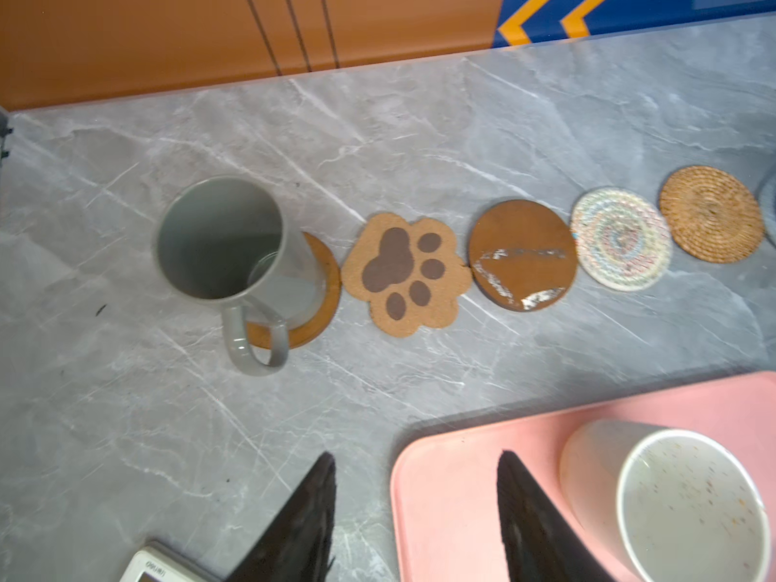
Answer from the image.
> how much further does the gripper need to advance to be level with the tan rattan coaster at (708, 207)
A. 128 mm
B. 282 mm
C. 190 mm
B
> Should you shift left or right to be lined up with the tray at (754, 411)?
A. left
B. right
B
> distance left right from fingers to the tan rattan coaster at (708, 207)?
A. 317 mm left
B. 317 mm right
B
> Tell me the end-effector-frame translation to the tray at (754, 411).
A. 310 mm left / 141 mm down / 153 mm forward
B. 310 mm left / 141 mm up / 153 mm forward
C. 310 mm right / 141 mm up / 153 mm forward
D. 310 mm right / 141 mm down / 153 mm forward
D
